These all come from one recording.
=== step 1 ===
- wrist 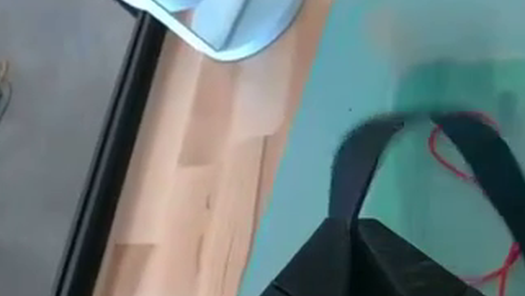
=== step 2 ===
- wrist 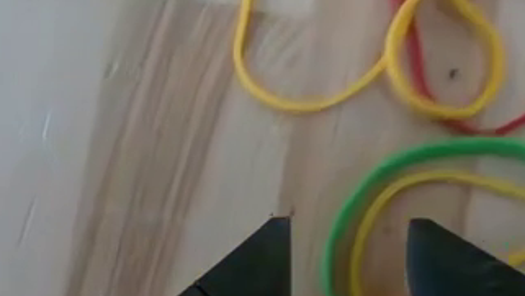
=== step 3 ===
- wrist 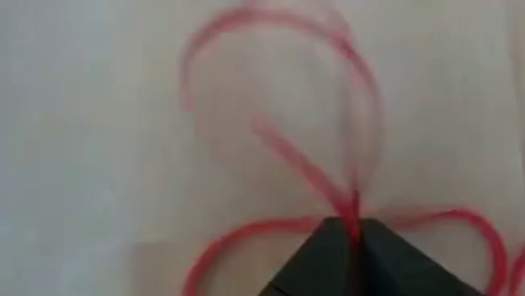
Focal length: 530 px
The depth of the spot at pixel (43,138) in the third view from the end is 85.3 inches.
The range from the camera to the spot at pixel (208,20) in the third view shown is 4.6 inches.
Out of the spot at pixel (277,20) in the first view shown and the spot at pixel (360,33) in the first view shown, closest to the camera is the spot at pixel (360,33) in the first view shown.
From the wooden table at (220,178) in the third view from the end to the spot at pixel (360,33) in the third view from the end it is 5.4 inches.
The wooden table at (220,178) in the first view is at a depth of 13.8 inches.
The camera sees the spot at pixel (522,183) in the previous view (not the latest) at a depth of 4.6 inches.
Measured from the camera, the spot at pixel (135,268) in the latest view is 4.5 inches away.
